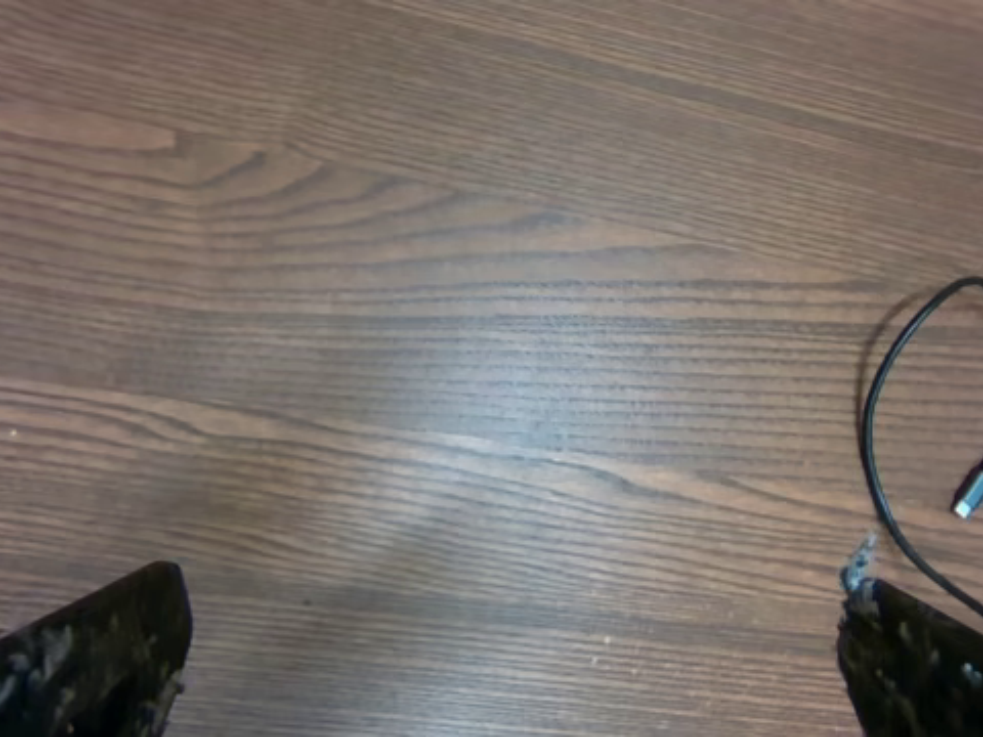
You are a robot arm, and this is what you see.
The gripper needs to line up with the connector @ (971,492); what side-to-side move does that take? Use inches.
Answer:
9.6 to the right
Tool tip moves 6.8 inches along its heading. Still short of the connector @ (971,492) afterwards? Yes or no?
Answer:
yes
